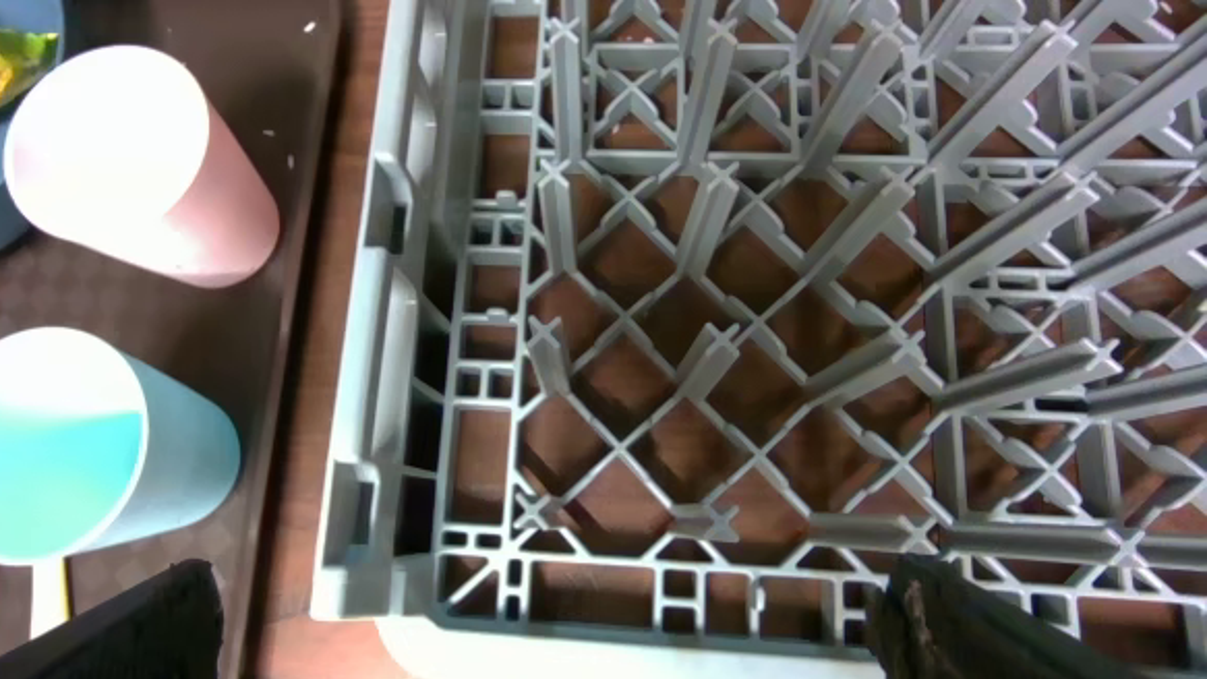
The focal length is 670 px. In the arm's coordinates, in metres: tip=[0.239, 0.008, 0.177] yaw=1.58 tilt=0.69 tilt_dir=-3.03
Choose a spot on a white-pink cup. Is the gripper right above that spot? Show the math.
White-pink cup: pixel (133, 179)
Going straight down, the gripper lands at: (576, 569)
Gap right in the picture ≈ -0.172 m
Gap up in the picture ≈ 0.149 m
Picture right, in the arm's axes = (cos(yaw), sin(yaw)) = (cos(1.58), sin(1.58)) = (-0.009, 1.000)
Picture up, in the arm's axes = (-sin(yaw), cos(yaw)) = (-1.000, -0.009)
Move = gap right × picture right + gap up × picture up = -0.172 × (-0.009, 1.000) + 0.149 × (-1.000, -0.009) = (-0.147, -0.173) m
Target = tip + move = (0.239, 0.008) + (-0.147, -0.173) = (0.092, -0.165) m
Distance to move = √((-0.147)² + (-0.173)²) = 0.227 m
Lined up (within 0.02 m)? 0.227 ≥ 0.02, so no
